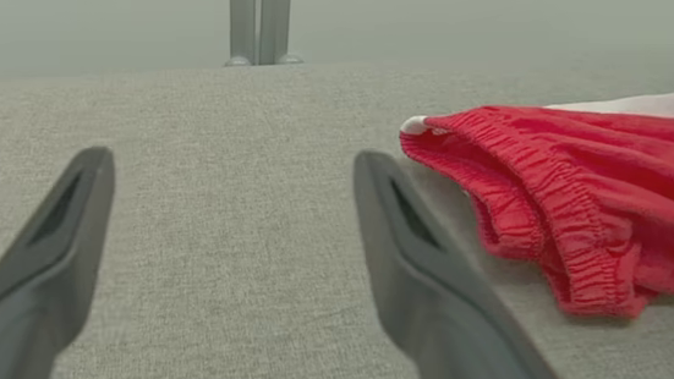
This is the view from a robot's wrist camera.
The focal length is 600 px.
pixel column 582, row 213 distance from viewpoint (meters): 0.255
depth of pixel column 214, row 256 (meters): 0.269
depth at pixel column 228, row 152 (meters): 0.338
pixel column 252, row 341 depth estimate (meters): 0.237
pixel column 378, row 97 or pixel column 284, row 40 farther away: pixel column 284, row 40
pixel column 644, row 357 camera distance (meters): 0.259
